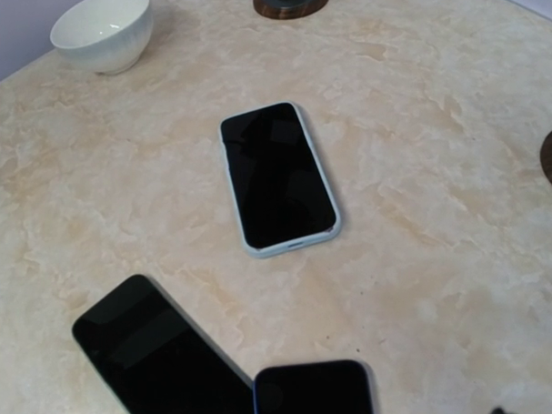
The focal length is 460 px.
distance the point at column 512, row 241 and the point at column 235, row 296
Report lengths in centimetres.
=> 20.6
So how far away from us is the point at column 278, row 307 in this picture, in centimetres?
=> 31.8
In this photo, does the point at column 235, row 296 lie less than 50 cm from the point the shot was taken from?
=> Yep
